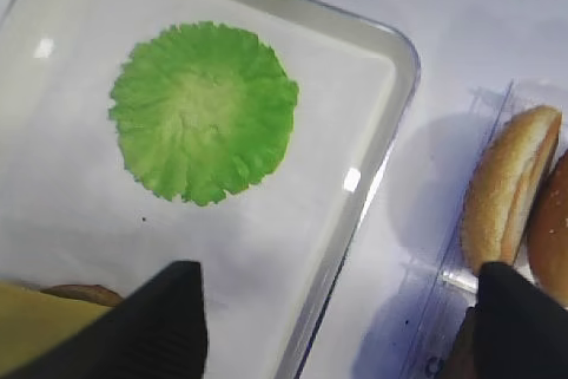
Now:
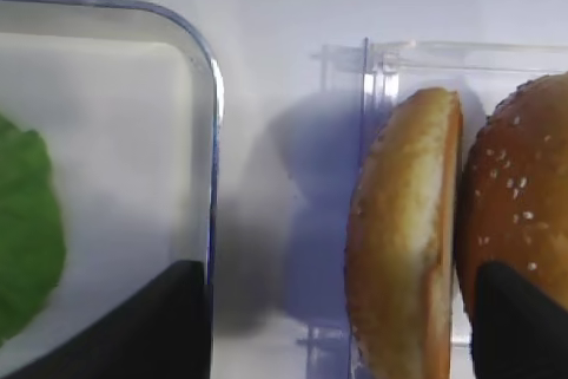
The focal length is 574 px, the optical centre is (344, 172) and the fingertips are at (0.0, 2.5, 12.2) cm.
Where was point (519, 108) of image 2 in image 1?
out of view
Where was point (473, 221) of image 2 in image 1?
[550, 186]
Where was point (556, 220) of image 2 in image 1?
out of view
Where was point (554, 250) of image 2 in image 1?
out of view
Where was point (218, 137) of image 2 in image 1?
[405, 111]
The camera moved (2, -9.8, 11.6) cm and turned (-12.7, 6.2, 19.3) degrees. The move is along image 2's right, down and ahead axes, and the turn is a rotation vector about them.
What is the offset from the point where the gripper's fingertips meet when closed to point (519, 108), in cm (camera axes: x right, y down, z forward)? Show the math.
Match in image 1: out of view, so can't triangulate
Estimated depth ≈ 16.3 cm
Right of the camera = (x - centre x) * depth / focal length = (519 - 344) * 16.3 / 574 = 5.0 cm
Down from the camera = (y - centre y) * depth / focal length = (108 - 172) * 16.3 / 574 = -1.8 cm
From the fingertips = (right, down, depth) - fingertips = (5.0, -1.8, 16.3) - (0.0, 2.5, 12.2) = (5.0, -4.3, 4.1) cm
Between the fingers? no
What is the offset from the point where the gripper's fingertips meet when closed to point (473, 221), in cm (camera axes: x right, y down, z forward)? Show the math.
Match in image 1: (550, 186)
Lens distortion: small
Without the rotation = (550, 186) rotated by (12.7, -6.2, -19.3) degrees = (460, 2)
Disparity in y = 2 - 221 = -219 px
Pixels from centre = 2 - 172 = -170 px
Depth = (focal length * move down - pixels from centre * move ahead) / disparity = (574 * (-9.8) - (-170) * 11.6) / (-219) = (-5625.2 - (-1972)) / (-219) = -3653.2 / (-219) = 16.7 cm
Right of the camera = (x - centre x) * depth / focal length = (473 - 344) * 16.7 / 574 = 3.8 cm
Down from the camera = (y - centre y) * depth / focal length = (221 - 172) * 16.7 / 574 = 1.4 cm
From the fingertips = (right, down, depth) - fingertips = (3.8, 1.4, 16.7) - (0.0, 2.5, 12.2) = (3.8, -1.1, 4.5) cm
Between the fingers? no
